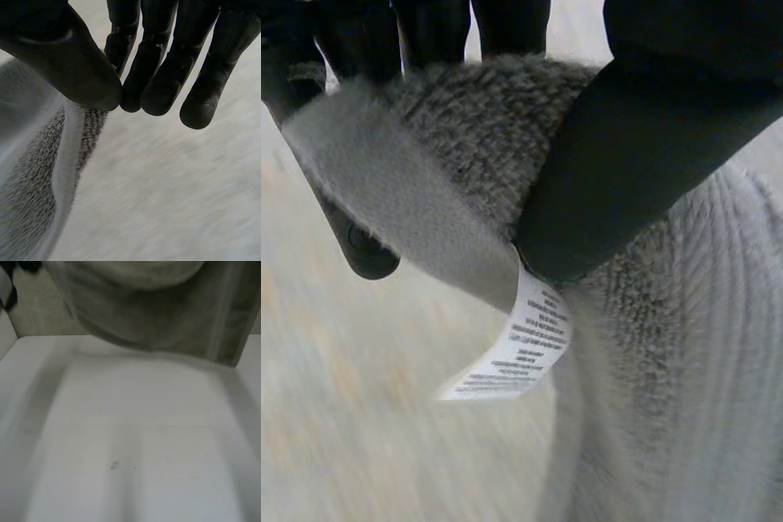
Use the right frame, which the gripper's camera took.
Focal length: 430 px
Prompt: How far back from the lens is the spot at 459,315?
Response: The camera is 54.1cm from the spot at 459,315.

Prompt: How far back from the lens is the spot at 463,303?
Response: The camera is 54.6cm from the spot at 463,303.

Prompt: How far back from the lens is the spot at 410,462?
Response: The camera is 48.1cm from the spot at 410,462.

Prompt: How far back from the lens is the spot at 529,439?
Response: The camera is 51.5cm from the spot at 529,439.

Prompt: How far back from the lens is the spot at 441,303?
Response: The camera is 54.1cm from the spot at 441,303.

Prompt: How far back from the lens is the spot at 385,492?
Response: The camera is 46.7cm from the spot at 385,492.

